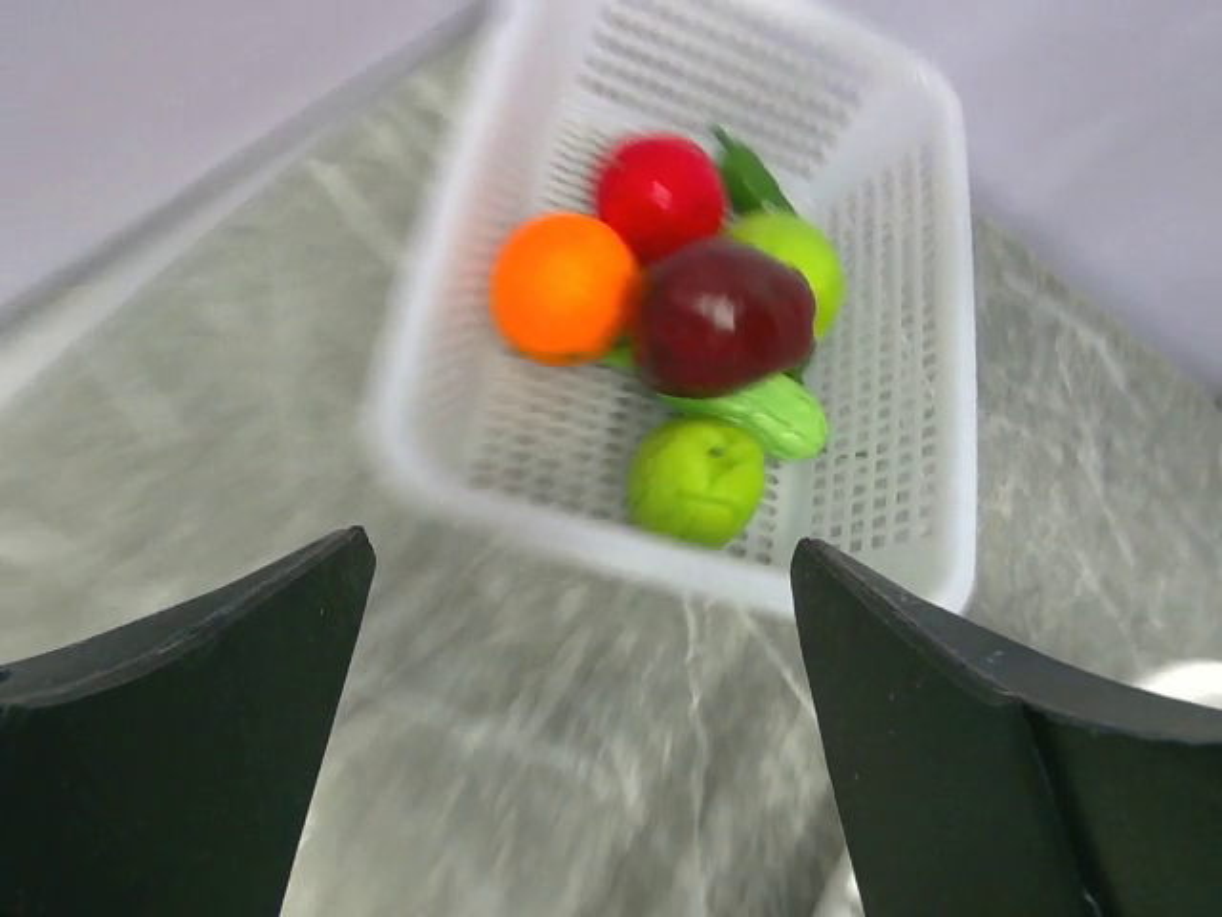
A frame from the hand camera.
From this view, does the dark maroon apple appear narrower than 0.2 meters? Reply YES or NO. YES
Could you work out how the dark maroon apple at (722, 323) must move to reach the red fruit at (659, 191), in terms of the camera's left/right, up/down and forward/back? left 0.02 meters, up 0.08 meters, forward 0.06 meters
